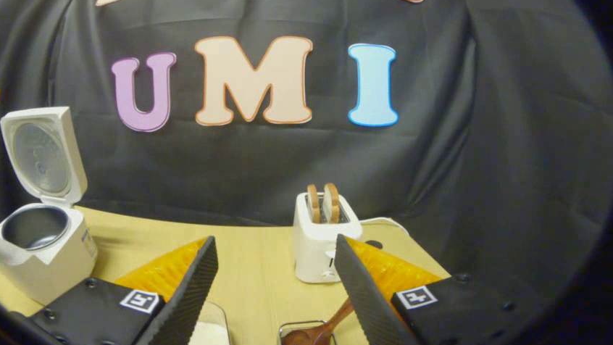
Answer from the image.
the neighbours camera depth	no neighbours in view
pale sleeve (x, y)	no pale sleeve in view
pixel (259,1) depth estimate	0.58m
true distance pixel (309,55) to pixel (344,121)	0.27m
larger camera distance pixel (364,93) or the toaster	pixel (364,93)
